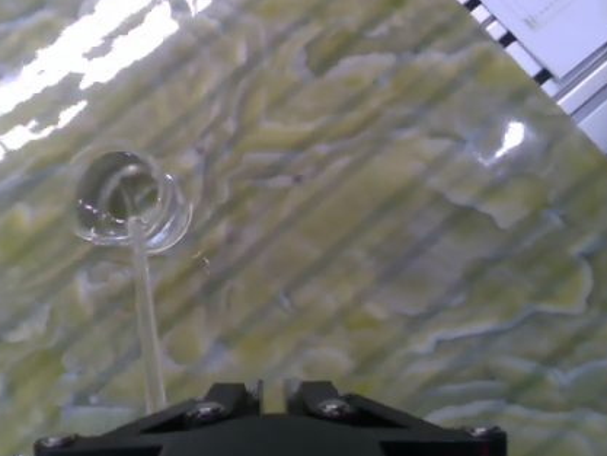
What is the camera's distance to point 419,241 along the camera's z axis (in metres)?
0.498

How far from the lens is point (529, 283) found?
48.9 cm

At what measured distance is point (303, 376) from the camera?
1.609 feet

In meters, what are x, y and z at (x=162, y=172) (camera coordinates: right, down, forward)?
(-0.112, -0.044, 0.517)

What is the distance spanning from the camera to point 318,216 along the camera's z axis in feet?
1.661

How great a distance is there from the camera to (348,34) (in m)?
0.522

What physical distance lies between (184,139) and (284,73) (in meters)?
0.096

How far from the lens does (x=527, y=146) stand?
502 millimetres

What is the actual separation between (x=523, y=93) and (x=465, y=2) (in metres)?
0.087

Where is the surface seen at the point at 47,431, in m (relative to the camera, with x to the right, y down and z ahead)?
(-0.195, 0.155, 0.501)

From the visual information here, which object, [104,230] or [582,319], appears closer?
[582,319]

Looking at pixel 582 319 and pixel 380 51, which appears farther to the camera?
pixel 380 51

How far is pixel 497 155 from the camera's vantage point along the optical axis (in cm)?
50.2

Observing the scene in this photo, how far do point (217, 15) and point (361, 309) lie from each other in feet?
0.864

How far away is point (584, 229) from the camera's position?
491 mm

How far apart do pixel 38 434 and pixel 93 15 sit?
0.337 metres

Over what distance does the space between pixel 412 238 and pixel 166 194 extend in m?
0.193

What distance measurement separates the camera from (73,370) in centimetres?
50.5

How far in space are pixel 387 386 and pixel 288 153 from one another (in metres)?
0.191

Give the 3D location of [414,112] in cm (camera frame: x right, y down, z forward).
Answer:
(8.6, -8.9, 51.1)
